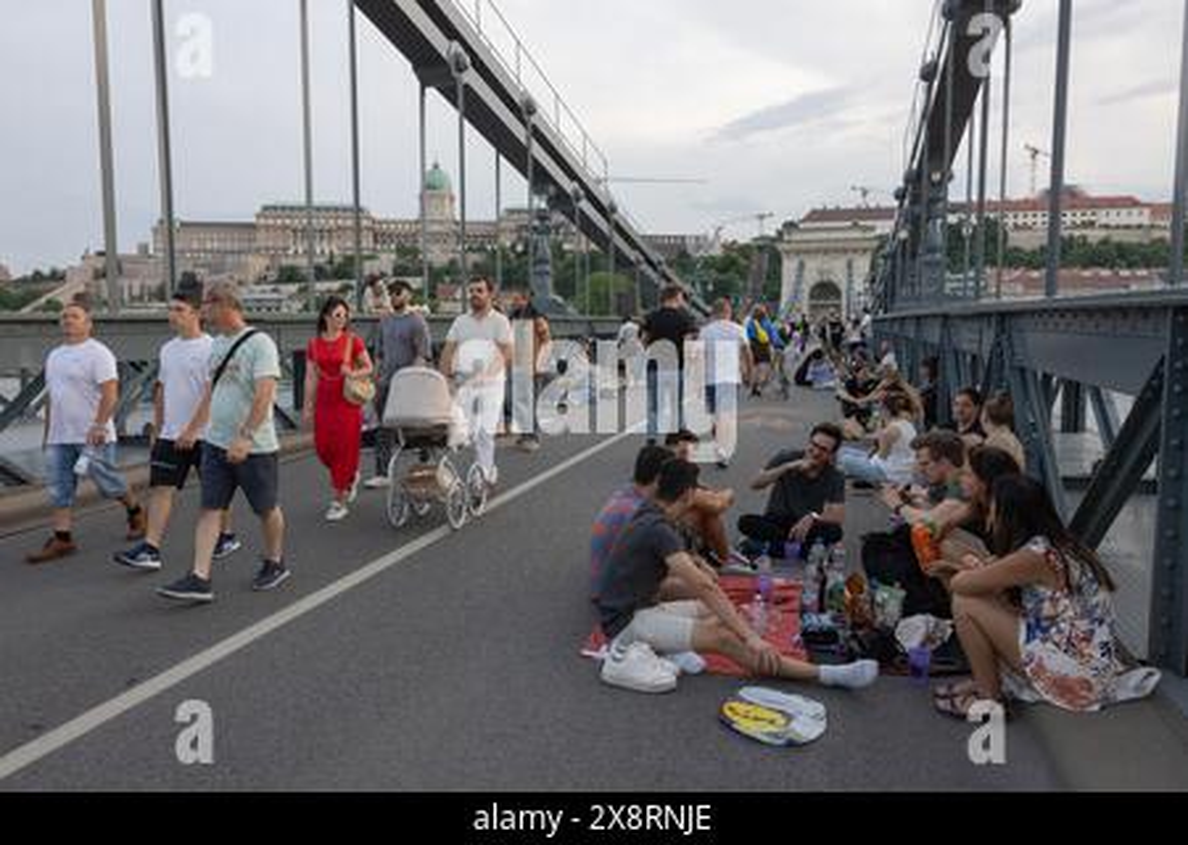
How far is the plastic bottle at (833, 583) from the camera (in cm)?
536.7
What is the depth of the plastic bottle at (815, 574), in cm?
571.9
